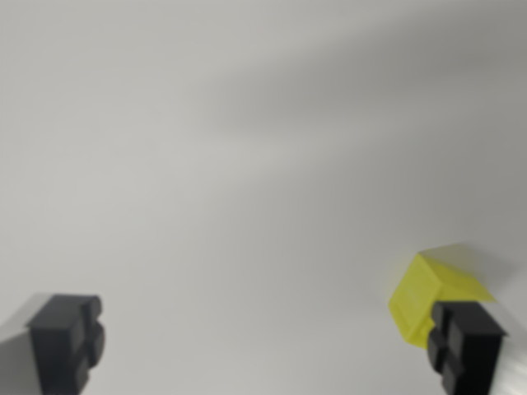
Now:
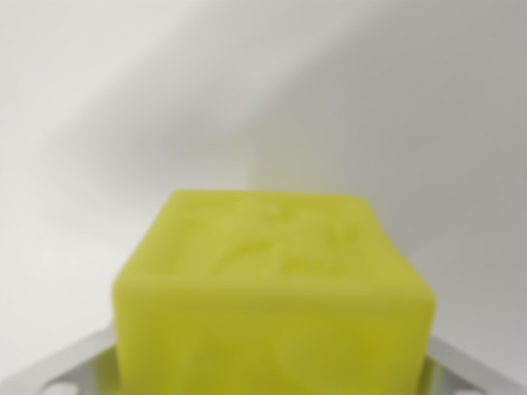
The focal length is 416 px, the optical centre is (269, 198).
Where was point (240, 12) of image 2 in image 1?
[461, 203]
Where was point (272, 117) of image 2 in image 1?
[454, 241]
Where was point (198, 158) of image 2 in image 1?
[418, 245]
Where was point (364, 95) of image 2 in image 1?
[491, 246]
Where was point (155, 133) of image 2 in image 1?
[407, 231]
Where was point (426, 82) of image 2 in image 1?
[515, 250]
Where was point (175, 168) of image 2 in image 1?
[407, 246]
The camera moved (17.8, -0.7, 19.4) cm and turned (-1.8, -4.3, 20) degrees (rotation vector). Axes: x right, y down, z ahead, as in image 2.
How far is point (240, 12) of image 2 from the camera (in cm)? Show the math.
Same point in image 1: (461, 203)
Lens distortion: small
With the camera's turn undone = (461, 203) rotated by (1.8, 4.3, -20) degrees = (488, 116)
Disparity in x = 488 - 240 = 248 px
Pixels from centre = 488 - 269 = 219 px
Depth = (focal length * move right - pixels from centre * move ahead) / disparity = (416 * 17.8 - 219 * 19.4) / 248 = (7404.8 - 4248.6) / 248 = 3156.2 / 248 = 12.7 cm
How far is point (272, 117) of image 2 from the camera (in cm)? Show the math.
Same point in image 1: (454, 241)
Lens distortion: small
With the camera's turn undone = (454, 241) rotated by (1.8, 4.3, -20) degrees = (494, 156)
Disparity in x = 494 - 272 = 222 px
Pixels from centre = 494 - 269 = 225 px
Depth = (focal length * move right - pixels from centre * move ahead) / disparity = (416 * 17.8 - 225 * 19.4) / 222 = (7404.8 - 4365) / 222 = 3039.8 / 222 = 13.7 cm
